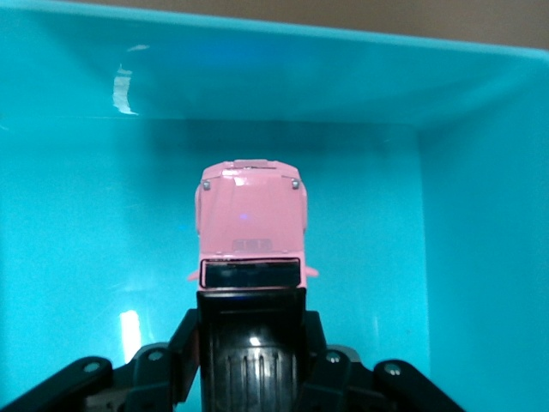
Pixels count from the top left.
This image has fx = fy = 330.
Question: Is the surface at (343, 69) nearer to the camera than the surface at (476, 148), or the other way round?
Answer: The surface at (343, 69)

Question: What depth would a depth sensor at the camera report for the surface at (173, 65)? A rough figure will do.
Answer: 15 centimetres

Question: Next, the distance between the surface at (343, 69) and the surface at (81, 108). A rough figure will do.
Answer: 15 centimetres

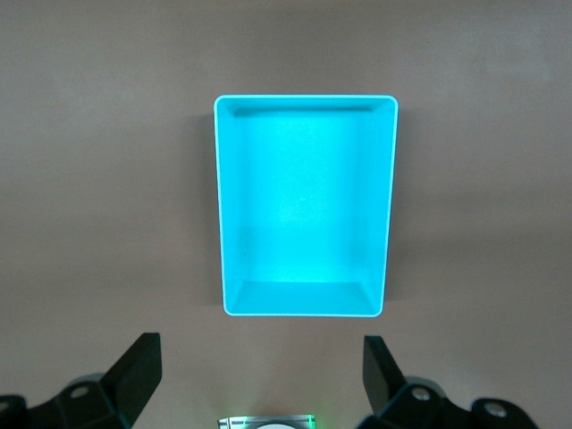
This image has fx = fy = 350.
Question: Is the surface at (399, 20) nearer to the camera than the surface at (556, 296), or the other way round?
Answer: The surface at (399, 20)

Question: What depth would a depth sensor at the camera report for the surface at (470, 106)? A rough figure will do.
Answer: 54 centimetres

Question: Next, the distance between the surface at (309, 359) and the surface at (399, 20). A rough figure will do.
Answer: 60 centimetres

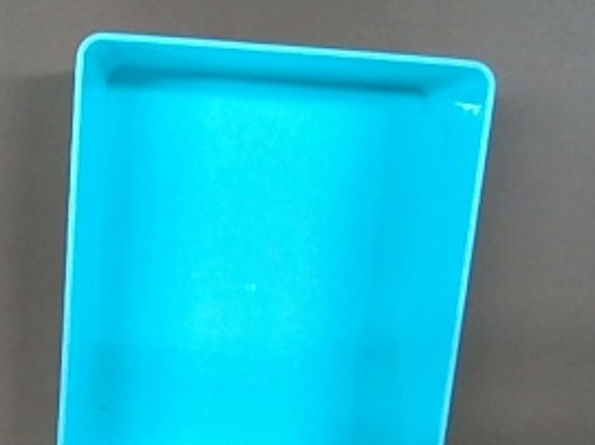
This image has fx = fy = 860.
Question: What depth would a depth sensor at the camera report for the surface at (380, 424)? A rough figure will do.
Answer: 64 centimetres

Question: Next, the distance between the surface at (424, 393) and the surface at (534, 186). A rough figure will do.
Answer: 17 centimetres

